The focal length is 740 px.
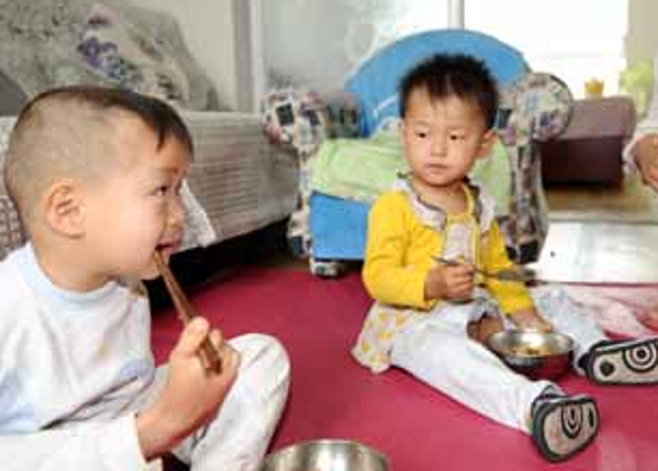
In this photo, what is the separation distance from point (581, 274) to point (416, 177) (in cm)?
98

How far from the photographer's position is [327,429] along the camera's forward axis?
3.83 ft

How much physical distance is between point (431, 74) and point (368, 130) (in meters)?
1.19

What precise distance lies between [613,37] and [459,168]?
18.7 ft

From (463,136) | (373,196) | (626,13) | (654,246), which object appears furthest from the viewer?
(626,13)

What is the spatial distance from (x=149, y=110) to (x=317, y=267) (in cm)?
145

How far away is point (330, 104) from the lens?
91.0 inches

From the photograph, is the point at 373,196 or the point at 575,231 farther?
the point at 575,231

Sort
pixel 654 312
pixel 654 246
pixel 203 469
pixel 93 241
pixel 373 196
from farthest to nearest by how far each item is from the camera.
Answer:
1. pixel 654 246
2. pixel 373 196
3. pixel 654 312
4. pixel 203 469
5. pixel 93 241

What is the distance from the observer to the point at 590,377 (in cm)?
126

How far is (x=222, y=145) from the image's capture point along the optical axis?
2123 millimetres

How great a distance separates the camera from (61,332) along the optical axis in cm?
80

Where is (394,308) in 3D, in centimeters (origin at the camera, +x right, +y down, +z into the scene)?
(12, 14, 139)

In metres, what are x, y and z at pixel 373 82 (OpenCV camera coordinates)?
(0.16, -0.53, 2.54)

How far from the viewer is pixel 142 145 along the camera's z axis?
0.77 meters

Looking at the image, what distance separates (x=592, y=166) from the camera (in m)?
4.43

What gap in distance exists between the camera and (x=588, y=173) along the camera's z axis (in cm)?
447

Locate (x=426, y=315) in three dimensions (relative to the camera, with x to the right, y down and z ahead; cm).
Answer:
(18, 14, 132)

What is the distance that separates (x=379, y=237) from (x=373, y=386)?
264 mm

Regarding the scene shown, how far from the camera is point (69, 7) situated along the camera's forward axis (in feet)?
8.15

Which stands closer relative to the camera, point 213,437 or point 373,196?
point 213,437

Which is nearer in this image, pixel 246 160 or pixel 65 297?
pixel 65 297

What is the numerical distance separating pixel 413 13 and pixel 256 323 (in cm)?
195
